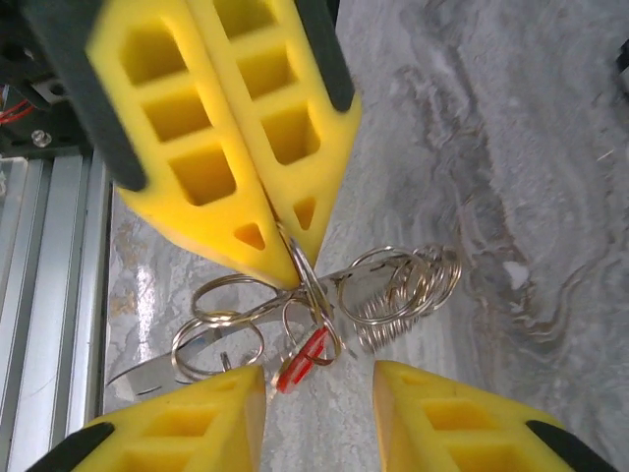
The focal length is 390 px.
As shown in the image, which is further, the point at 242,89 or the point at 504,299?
the point at 504,299

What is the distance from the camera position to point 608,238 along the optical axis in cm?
30.2

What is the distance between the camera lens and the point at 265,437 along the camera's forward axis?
227 millimetres

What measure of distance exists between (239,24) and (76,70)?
0.102 ft

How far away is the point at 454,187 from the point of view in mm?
316

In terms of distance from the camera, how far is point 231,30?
7.6cm

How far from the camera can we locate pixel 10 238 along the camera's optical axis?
0.274 metres

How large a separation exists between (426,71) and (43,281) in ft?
1.220

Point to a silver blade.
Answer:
(148, 367)

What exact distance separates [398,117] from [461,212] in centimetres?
10.6

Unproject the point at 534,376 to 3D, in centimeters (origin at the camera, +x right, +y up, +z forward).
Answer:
(14.4, -9.2, 25.1)

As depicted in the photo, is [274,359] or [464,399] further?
[274,359]

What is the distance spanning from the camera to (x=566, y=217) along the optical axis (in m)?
0.308

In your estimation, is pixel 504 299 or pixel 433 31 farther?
pixel 433 31

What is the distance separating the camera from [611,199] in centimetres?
31.9

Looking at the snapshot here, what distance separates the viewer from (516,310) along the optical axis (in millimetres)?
271

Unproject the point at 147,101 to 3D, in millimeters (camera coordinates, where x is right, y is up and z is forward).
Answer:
(-30, 24, 69)

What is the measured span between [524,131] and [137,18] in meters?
0.362
